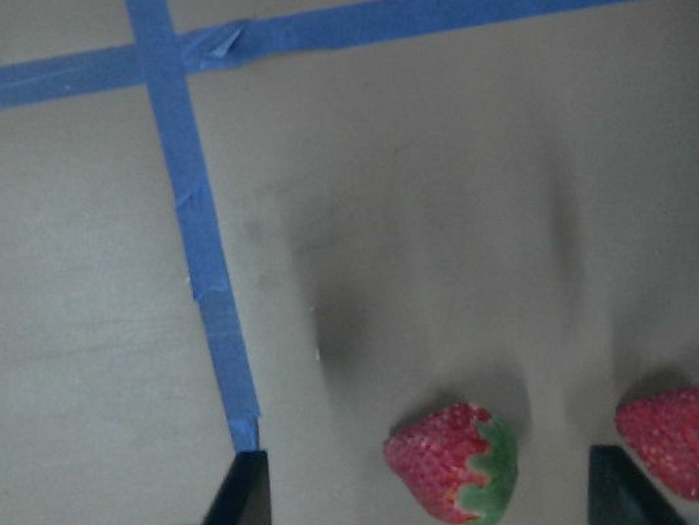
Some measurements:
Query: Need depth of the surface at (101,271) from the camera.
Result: Approx. 169 mm.
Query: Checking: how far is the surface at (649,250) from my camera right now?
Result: Approx. 168 mm.
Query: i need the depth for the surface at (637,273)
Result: Approx. 170 mm.
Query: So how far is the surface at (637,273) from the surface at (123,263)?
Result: Approx. 142 mm.
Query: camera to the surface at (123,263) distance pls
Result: Approx. 169 mm.
